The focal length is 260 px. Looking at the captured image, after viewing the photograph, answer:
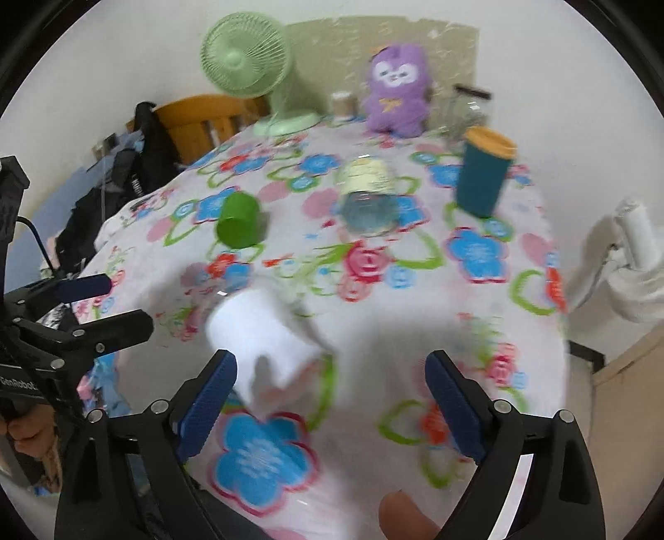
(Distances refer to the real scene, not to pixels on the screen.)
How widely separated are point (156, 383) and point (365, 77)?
2.289 feet

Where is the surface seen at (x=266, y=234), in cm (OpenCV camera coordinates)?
(-7.8, -6.0, 30.1)

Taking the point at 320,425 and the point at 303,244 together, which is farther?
the point at 303,244

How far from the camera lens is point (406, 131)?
1.454 ft

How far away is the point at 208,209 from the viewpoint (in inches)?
13.94

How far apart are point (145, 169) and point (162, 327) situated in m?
0.924

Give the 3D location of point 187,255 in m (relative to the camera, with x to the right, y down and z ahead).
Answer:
(-0.188, -0.037, 0.296)

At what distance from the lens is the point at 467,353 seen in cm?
19.0

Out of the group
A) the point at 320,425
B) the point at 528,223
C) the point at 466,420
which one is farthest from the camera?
the point at 528,223

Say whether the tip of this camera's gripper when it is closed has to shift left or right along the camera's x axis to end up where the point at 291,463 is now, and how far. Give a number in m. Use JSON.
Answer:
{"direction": "left", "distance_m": 0.030}

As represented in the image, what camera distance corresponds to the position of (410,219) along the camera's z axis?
0.962 ft

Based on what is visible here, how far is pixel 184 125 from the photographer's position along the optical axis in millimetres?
749

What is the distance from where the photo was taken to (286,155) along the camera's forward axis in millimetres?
432

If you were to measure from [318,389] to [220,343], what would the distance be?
83mm

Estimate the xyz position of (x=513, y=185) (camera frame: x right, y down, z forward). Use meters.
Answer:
(0.323, -0.174, 0.340)

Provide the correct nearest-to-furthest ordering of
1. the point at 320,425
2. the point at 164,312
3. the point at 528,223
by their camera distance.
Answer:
1. the point at 320,425
2. the point at 164,312
3. the point at 528,223

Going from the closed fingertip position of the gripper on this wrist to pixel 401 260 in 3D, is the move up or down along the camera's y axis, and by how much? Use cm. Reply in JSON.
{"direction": "up", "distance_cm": 6.0}

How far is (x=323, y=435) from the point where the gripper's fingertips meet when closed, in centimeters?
8.4

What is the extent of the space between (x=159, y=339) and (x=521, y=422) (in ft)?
0.971

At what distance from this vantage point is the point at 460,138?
374 millimetres

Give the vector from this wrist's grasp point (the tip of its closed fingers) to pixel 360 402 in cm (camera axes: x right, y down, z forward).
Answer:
(2.2, 5.4, 4.9)

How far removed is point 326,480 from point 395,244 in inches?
9.24

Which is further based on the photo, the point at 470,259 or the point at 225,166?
the point at 225,166

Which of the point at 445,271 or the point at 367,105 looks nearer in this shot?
the point at 445,271

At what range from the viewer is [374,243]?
0.899 feet

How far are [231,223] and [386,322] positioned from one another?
0.624 feet

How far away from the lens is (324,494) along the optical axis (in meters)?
0.136
